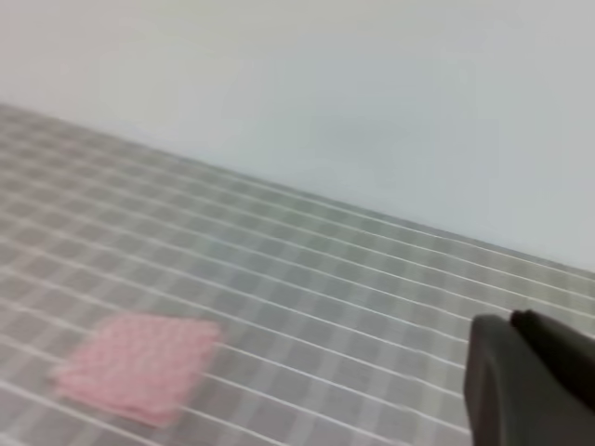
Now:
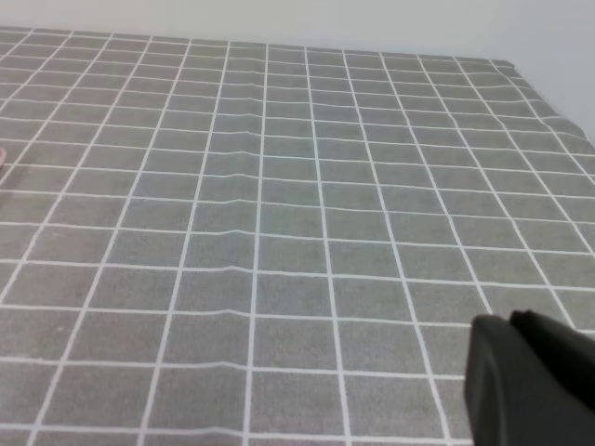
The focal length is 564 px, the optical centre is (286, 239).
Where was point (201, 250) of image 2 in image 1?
out of view
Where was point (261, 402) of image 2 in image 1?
out of view
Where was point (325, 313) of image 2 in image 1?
out of view
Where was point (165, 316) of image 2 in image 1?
out of view
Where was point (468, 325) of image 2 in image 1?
out of view
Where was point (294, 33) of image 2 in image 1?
[481, 236]
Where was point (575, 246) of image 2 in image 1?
out of view
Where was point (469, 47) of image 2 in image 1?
out of view
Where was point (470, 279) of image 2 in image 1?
out of view
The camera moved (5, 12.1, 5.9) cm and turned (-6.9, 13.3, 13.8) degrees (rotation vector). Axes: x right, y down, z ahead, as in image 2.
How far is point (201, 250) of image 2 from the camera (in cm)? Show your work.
Same point in image 1: out of view, so can't triangulate
Depth by eye ≈ 36.5 cm
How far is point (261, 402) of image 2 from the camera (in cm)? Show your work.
Same point in image 1: out of view, so can't triangulate
Depth by eye ≈ 27.4 cm
